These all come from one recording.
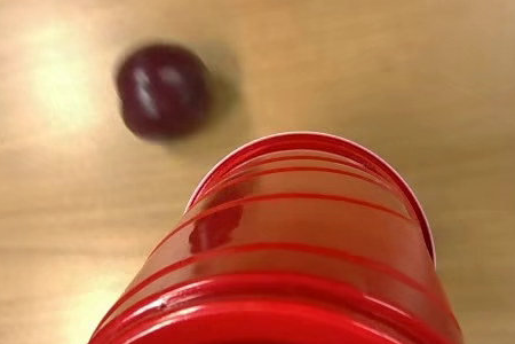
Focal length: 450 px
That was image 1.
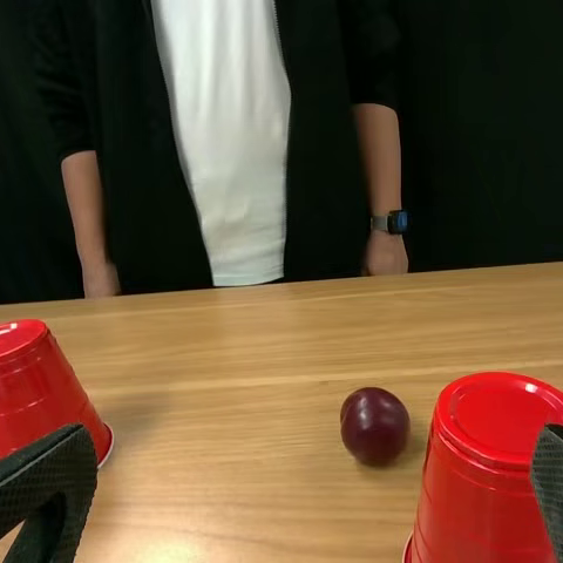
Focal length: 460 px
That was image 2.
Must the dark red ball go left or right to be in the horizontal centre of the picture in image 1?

right

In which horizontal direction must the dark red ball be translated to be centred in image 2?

left

